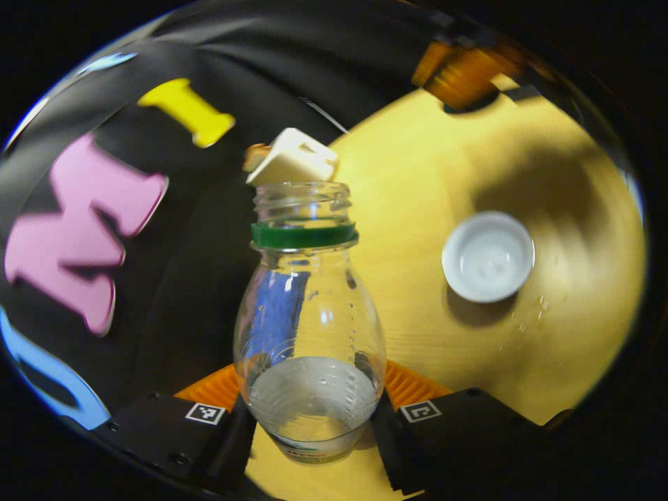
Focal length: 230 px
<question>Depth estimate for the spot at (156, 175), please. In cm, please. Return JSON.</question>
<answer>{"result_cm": 33.3}</answer>
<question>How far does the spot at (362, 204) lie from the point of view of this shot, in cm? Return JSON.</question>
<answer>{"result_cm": 37.5}</answer>
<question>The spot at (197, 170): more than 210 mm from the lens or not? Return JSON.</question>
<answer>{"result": true}</answer>
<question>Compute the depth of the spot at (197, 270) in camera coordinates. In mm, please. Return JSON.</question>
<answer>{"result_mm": 380}</answer>
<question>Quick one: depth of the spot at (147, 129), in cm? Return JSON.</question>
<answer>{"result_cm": 29.7}</answer>
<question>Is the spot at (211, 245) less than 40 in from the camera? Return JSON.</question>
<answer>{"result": true}</answer>
